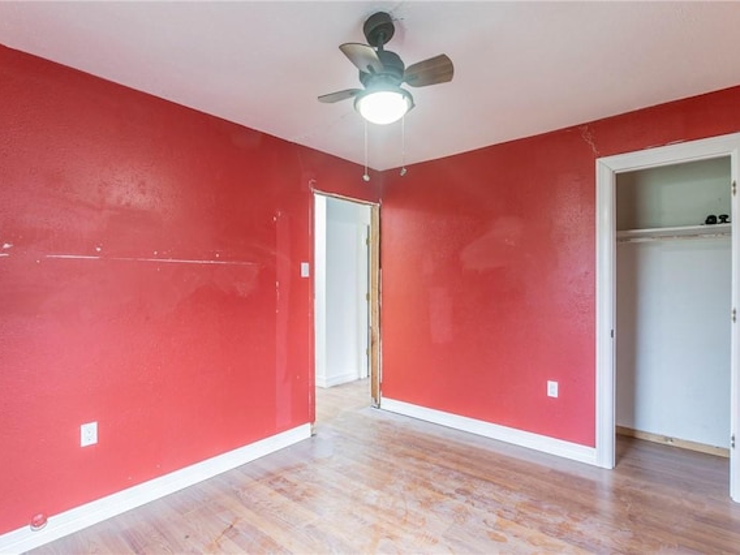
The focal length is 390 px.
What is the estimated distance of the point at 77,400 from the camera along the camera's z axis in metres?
2.03

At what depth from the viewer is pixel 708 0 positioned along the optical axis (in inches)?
60.7

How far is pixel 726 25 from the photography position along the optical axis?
169 cm

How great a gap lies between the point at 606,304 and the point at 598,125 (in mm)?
1228

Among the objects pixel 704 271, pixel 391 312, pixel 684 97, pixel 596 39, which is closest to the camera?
pixel 596 39

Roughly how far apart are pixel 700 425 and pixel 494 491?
1.83m

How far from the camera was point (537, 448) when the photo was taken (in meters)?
2.95

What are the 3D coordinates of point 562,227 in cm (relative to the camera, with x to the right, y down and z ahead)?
(140, -37, 285)

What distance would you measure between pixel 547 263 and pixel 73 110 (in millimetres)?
3095

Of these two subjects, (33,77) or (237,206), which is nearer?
(33,77)

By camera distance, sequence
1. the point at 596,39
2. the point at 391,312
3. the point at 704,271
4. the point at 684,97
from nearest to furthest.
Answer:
the point at 596,39
the point at 684,97
the point at 704,271
the point at 391,312

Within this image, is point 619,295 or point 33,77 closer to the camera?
point 33,77

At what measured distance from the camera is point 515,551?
1.84 m

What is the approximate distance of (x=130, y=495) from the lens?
2.20 m

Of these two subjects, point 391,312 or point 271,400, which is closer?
point 271,400

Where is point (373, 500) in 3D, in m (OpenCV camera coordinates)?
(0.02, 1.30, 2.27)

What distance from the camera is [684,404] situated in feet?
9.82

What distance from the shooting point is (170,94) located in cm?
231

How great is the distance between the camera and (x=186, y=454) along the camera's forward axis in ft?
8.10

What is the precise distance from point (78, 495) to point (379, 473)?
1684 millimetres

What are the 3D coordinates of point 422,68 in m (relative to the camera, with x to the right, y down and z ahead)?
(0.22, -0.89, 1.65)

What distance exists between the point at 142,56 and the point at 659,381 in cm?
410

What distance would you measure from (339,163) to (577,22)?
2.16m
